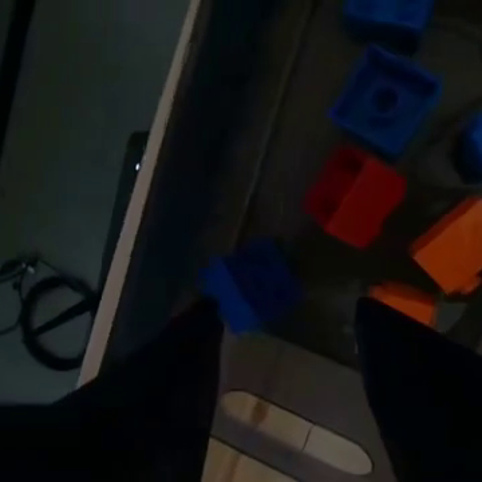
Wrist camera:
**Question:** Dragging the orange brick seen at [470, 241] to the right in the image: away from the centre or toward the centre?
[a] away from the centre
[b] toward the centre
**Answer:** [a] away from the centre

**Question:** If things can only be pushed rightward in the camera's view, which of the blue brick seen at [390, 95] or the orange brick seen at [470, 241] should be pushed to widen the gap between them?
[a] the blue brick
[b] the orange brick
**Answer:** [b] the orange brick

